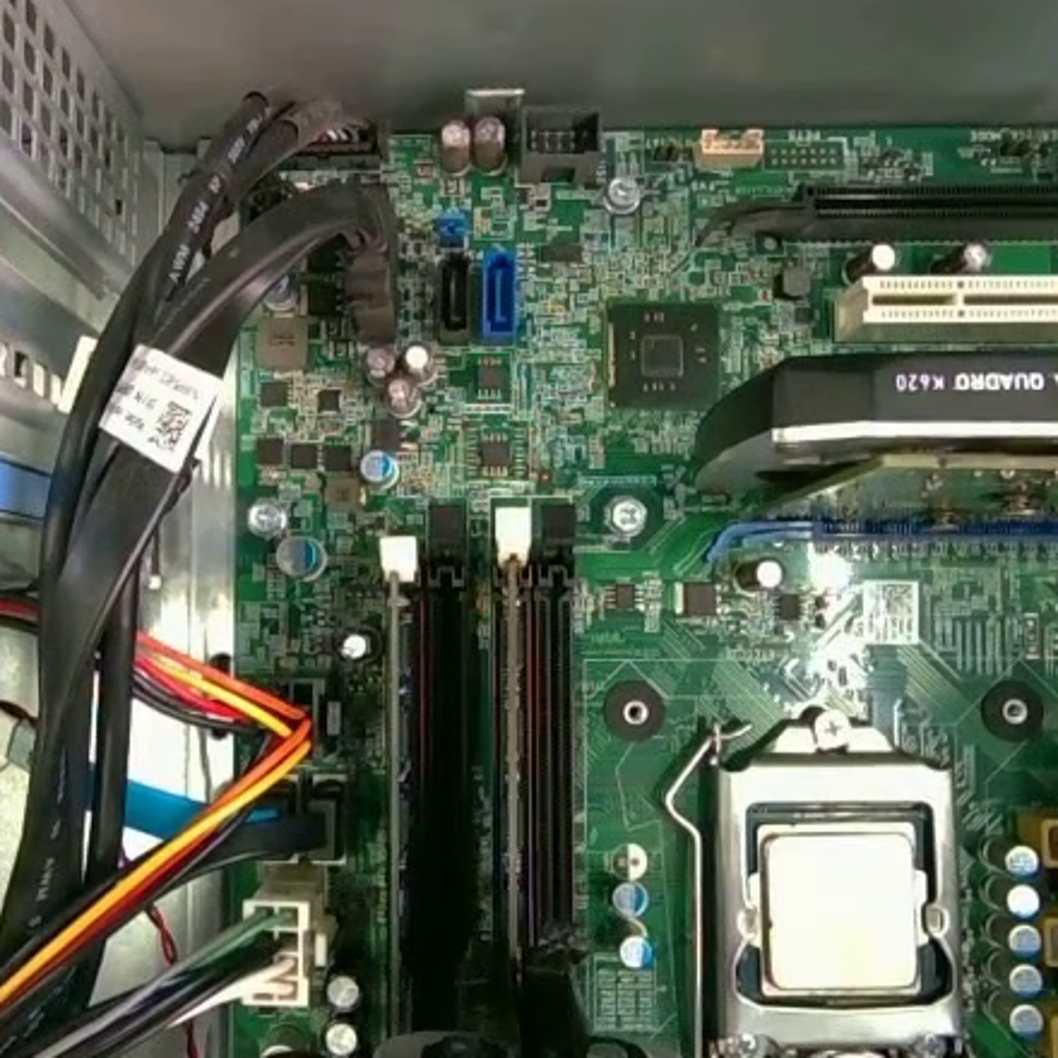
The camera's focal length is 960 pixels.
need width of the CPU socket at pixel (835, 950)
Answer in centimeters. 4.6 cm
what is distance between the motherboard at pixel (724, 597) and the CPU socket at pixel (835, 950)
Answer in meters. 0.070 m
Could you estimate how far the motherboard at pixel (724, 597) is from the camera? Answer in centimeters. 19.0 cm
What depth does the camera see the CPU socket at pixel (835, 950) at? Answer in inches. 7.1 in
